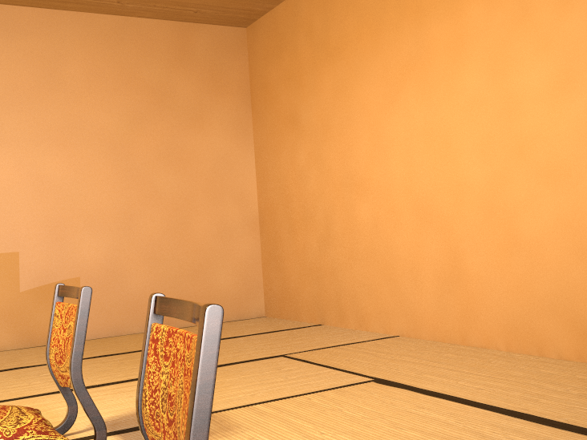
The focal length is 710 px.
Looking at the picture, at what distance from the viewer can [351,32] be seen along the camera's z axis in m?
4.69

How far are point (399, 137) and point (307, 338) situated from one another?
4.64ft

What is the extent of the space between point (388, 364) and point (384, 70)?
187 centimetres

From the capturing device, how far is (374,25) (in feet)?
14.6

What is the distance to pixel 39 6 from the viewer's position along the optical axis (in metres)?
5.36

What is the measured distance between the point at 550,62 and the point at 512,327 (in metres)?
1.30

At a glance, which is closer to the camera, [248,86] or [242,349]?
[242,349]

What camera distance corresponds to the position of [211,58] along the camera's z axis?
6.01 meters

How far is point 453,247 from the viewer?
3886mm

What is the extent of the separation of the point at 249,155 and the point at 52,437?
13.7 feet

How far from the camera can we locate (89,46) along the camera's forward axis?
555 centimetres

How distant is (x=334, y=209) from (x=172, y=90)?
1819mm

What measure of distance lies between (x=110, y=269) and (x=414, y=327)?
8.19 feet

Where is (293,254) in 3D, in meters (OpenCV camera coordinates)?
(0.00, 0.27, 5.58)

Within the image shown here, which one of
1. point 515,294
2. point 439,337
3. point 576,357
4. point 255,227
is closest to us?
point 576,357

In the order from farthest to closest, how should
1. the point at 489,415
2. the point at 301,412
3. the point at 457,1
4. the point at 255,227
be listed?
the point at 255,227 > the point at 457,1 > the point at 301,412 > the point at 489,415

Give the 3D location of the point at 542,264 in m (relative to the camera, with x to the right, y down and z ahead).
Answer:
(1.18, 0.21, 3.32)

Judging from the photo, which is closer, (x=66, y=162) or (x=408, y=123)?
(x=408, y=123)

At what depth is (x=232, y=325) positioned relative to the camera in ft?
18.4

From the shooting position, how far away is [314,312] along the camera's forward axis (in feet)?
17.5

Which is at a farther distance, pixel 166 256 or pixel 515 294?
pixel 166 256

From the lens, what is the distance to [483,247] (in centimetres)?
367

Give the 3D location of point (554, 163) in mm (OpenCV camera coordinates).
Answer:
(1206, -263, 3223)
